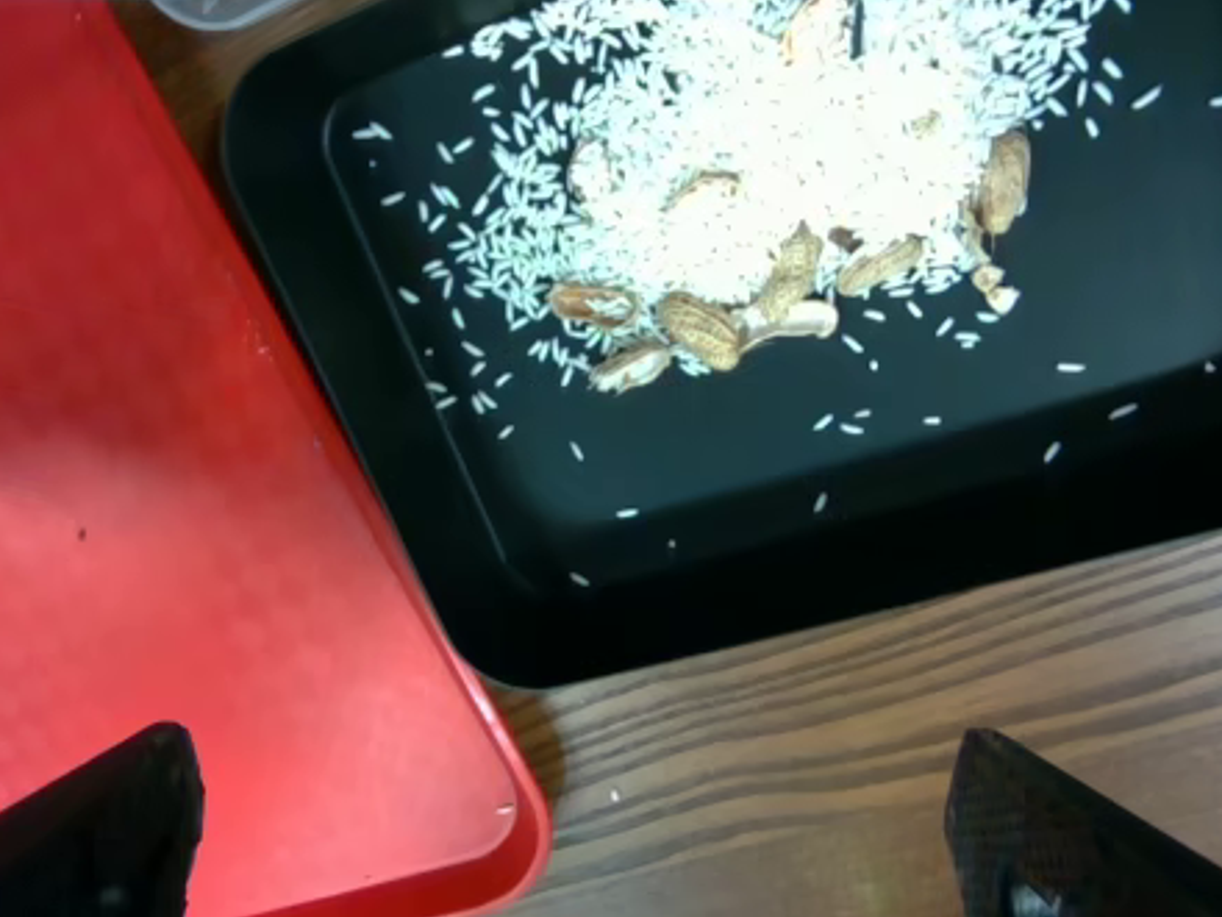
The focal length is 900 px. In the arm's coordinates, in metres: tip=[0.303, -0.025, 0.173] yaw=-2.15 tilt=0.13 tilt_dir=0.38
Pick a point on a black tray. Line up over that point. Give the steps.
Black tray: pixel (1187, 265)
Going straight down, the gripper lands at: (642, 351)
Error right in the picture ~ 0.142 m
Error up in the picture ~ 0.027 m
Picture right, in the arm's axes = (cos(yaw), sin(yaw)) = (cos(-2.15), sin(-2.15)) = (-0.547, -0.837)
Picture up, in the arm's axes = (-sin(yaw), cos(yaw)) = (0.837, -0.547)
Move = error right * picture right + error up * picture up = 0.142 * (-0.547, -0.837) + 0.027 * (0.837, -0.547) = (-0.055, -0.134) m
New position = tip + move = (0.303, -0.025) + (-0.055, -0.134) = (0.248, -0.159) m
Length of the move = sqrt((-0.055)**2 + (-0.134)**2) = 0.145 m
Lined up before the move (within 0.02 m)? 0.145 >= 0.02, so no
